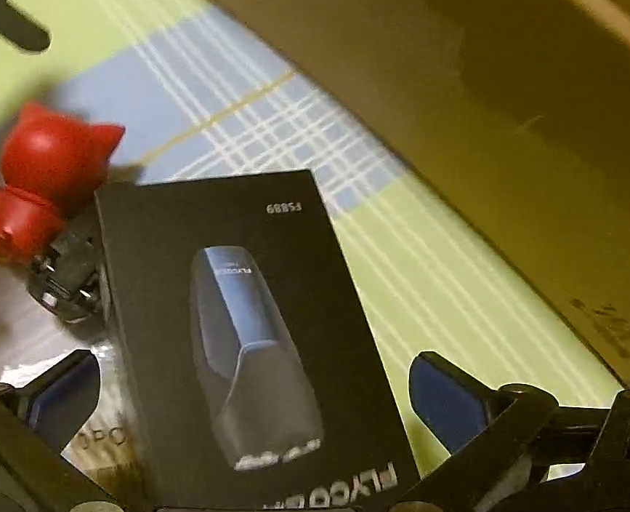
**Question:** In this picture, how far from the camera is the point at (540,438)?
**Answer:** 8.3 cm

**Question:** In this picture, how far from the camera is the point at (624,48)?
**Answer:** 11.3 cm

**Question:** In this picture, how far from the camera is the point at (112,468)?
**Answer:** 16.6 cm

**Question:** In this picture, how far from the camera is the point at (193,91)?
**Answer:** 25.4 cm

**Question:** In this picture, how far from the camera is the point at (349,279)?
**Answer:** 17.7 cm

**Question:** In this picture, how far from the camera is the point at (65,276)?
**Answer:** 19.1 cm

